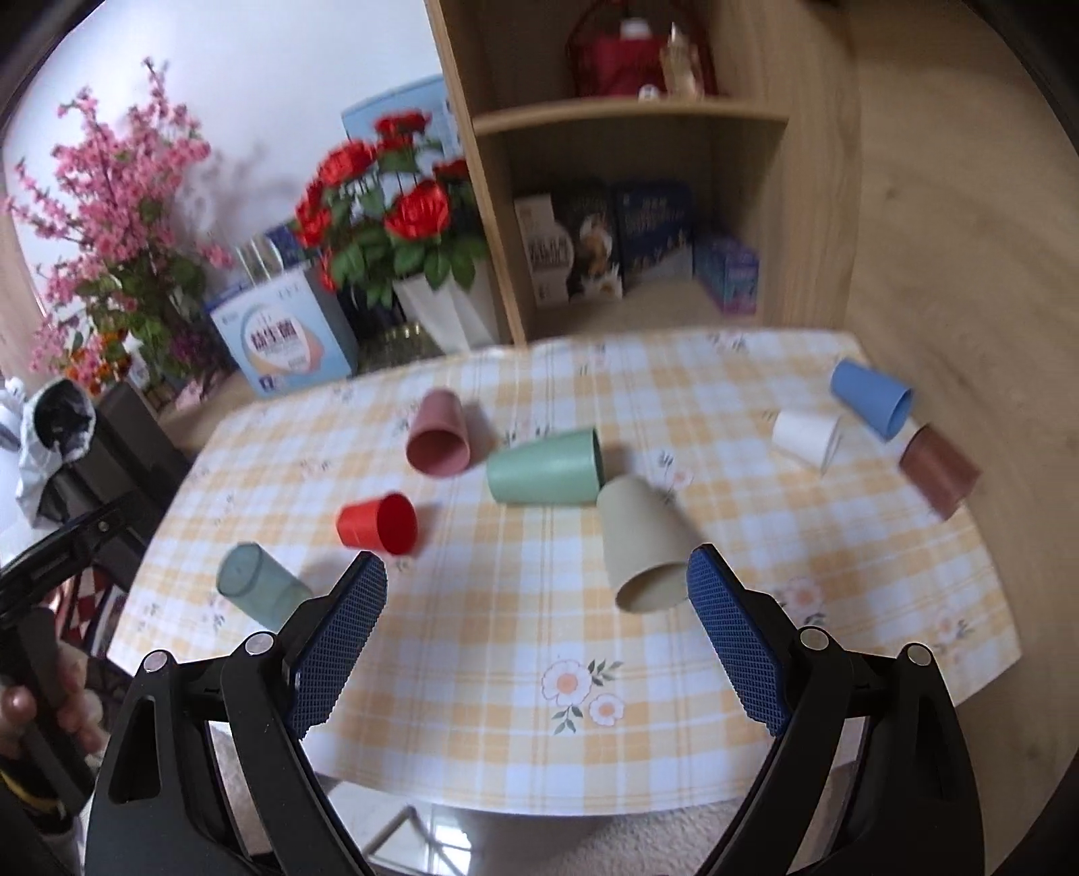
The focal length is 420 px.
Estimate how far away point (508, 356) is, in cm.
61.4
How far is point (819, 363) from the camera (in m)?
0.491
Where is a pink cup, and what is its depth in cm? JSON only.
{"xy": [436, 448], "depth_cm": 48.6}
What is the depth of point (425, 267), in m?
0.470
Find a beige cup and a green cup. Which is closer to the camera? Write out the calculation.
Beige cup: pixel (649, 542), depth: about 28.9 cm
Green cup: pixel (560, 470), depth: about 37.1 cm
Comparison: 28.9 < 37.1
Closer: beige cup
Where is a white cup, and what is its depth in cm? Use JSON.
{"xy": [807, 436], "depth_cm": 35.2}
